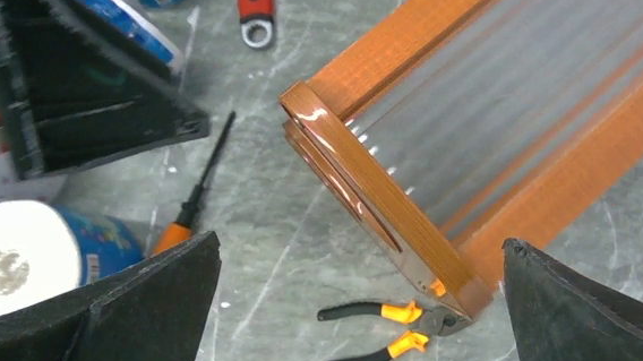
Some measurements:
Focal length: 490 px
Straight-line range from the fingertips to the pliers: thirty-two centimetres.
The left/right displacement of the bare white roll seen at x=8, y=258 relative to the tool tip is twenty-seven centimetres to the left.
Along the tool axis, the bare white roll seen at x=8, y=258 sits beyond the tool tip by eleven centimetres.
